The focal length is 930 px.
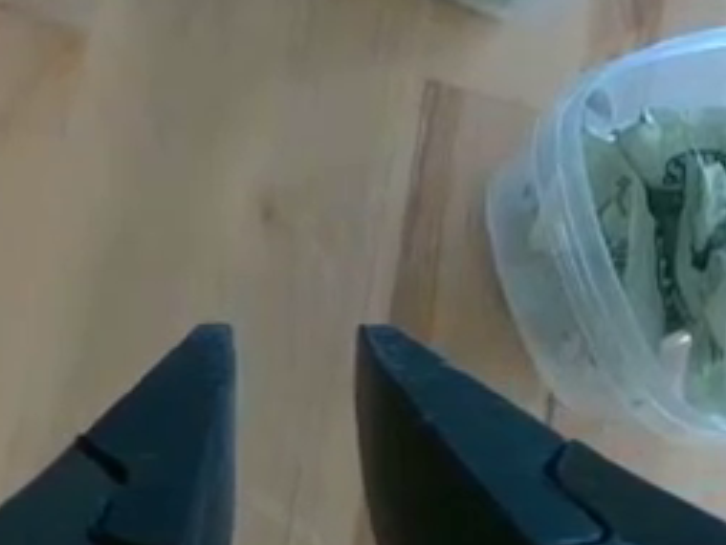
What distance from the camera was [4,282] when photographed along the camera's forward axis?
8.04 inches

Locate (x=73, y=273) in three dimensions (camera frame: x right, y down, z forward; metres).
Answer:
(-0.067, 0.000, 0.210)

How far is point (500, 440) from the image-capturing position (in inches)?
3.13

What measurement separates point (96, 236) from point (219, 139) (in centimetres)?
3.9

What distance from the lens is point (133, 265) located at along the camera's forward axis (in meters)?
0.21

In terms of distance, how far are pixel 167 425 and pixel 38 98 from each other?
16.1cm

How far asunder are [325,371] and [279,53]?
0.08 metres

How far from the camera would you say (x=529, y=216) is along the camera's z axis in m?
0.23

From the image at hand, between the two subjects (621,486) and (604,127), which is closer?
(621,486)

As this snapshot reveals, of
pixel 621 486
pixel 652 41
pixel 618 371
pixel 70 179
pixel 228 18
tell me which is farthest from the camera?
pixel 652 41

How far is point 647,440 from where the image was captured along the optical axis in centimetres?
24.9

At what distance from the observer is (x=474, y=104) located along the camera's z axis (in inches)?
9.95

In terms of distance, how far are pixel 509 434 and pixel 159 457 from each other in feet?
0.10

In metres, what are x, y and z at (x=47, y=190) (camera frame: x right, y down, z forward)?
(-0.074, -0.019, 0.211)

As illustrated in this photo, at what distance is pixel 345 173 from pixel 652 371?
8.8 cm

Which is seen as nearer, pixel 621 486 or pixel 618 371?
pixel 621 486

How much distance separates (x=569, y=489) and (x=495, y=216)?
174 mm

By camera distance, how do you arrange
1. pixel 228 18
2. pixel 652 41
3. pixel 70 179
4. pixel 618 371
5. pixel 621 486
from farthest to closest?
pixel 652 41
pixel 228 18
pixel 70 179
pixel 618 371
pixel 621 486

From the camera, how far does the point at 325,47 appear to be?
24.2cm

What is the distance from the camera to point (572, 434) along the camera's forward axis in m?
0.24

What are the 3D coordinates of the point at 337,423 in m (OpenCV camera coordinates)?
(-0.007, 0.035, 0.224)

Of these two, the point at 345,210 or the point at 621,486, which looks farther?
the point at 345,210

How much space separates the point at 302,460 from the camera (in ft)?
0.72
